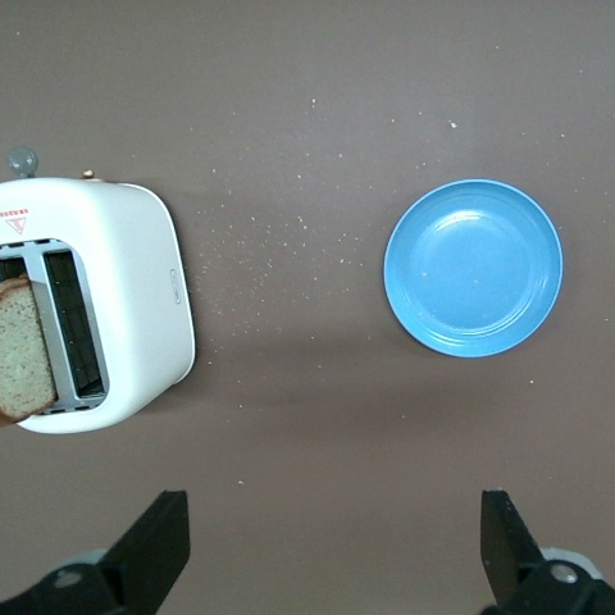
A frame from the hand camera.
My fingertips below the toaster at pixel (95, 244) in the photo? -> yes
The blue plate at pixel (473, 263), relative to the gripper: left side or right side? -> right
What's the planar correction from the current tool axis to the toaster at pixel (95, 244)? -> 0.216 m left, 0.097 m up
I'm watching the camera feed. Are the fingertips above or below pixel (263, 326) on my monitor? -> below
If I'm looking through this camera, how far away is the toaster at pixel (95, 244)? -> about 0.409 m
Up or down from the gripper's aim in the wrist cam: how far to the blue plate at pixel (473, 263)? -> 0.083 m up
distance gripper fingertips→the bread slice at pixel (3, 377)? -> about 0.338 m
